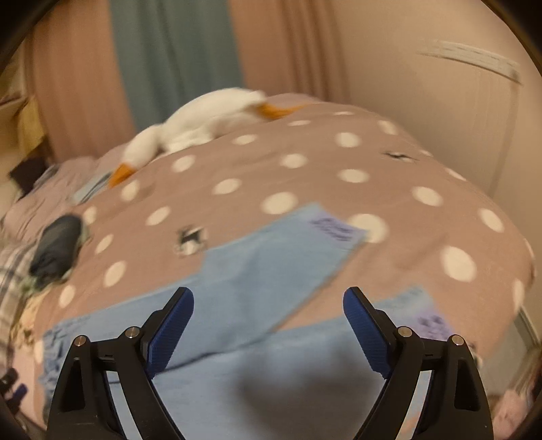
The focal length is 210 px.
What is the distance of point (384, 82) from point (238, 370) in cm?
143.1

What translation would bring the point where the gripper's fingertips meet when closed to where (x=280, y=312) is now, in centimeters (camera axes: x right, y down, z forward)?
(1.1, 6.1, 11.1)

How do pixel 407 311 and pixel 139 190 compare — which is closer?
pixel 407 311

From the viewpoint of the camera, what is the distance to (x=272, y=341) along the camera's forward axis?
0.224 metres

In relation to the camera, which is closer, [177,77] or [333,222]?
[333,222]

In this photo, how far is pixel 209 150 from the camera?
58.0 centimetres

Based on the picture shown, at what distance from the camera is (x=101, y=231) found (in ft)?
1.645

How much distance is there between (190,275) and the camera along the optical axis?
0.328 metres

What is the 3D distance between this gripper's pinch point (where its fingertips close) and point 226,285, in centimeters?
13.9

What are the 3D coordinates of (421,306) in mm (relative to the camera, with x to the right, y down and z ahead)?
(196, 96, 207)

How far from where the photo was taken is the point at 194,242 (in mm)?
389

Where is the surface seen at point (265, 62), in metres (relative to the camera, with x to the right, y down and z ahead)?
(-0.037, -1.105, 1.024)

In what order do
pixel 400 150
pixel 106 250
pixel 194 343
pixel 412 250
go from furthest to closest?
pixel 400 150
pixel 106 250
pixel 412 250
pixel 194 343

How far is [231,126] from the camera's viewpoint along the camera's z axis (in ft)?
2.288

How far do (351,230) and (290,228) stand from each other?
0.103m

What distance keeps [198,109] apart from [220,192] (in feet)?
1.352

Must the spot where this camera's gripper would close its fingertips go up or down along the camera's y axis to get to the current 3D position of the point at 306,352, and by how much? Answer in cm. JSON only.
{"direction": "down", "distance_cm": 10.0}

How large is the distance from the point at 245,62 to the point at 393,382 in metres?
1.503

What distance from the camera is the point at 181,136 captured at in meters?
0.708

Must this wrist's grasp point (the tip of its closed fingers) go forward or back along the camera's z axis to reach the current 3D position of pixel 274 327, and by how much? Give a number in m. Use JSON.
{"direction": "forward", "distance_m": 0.102}

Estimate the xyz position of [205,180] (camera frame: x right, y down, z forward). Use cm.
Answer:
(-18.3, -14.5, 55.1)

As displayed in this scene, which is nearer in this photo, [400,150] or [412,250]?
[412,250]

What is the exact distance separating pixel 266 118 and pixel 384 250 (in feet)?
2.150

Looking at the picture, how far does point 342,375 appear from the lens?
0.178 m

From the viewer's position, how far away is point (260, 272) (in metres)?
0.282

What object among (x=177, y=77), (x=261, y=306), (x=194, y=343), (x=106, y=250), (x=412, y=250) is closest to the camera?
(x=194, y=343)

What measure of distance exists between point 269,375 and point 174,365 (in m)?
0.117
